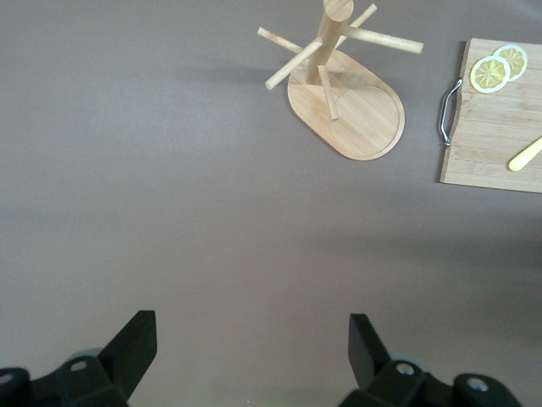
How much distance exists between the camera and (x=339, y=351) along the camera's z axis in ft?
2.130

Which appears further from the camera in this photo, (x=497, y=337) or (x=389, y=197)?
(x=497, y=337)

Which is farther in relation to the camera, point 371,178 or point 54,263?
point 54,263

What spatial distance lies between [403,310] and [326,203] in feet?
0.853

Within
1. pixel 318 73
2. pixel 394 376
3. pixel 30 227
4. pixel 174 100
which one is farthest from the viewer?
pixel 30 227

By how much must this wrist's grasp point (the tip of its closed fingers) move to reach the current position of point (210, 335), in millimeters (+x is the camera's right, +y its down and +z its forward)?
(-116, 193, 488)

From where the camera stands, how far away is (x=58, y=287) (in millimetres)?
645

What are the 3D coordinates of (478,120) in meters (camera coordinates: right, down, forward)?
(0.350, -0.147, 0.555)

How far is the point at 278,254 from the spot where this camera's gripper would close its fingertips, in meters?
0.457

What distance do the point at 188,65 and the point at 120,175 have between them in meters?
0.234

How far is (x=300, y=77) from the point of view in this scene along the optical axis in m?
0.557

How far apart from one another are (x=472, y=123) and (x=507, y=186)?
129 mm

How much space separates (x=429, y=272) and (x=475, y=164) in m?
0.211

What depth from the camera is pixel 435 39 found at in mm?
547

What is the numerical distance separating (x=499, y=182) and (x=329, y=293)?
363mm

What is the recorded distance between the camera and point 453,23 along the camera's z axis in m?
0.542

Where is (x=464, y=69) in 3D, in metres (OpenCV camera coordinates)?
(0.319, -0.229, 0.544)

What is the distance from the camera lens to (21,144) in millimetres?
598

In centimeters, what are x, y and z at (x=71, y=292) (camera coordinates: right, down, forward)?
(-40.1, 17.0, 64.6)

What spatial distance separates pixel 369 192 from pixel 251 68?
0.990 ft

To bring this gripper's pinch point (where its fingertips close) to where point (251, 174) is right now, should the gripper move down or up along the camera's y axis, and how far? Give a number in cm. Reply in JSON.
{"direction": "up", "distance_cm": 12.2}

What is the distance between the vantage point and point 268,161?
0.591 meters

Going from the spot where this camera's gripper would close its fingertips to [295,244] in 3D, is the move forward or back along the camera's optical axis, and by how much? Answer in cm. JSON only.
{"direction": "forward", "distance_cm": 45.1}

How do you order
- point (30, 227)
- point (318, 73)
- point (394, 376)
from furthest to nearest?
point (30, 227) → point (318, 73) → point (394, 376)

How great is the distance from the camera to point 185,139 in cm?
58.8

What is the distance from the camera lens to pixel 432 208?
23.43 inches
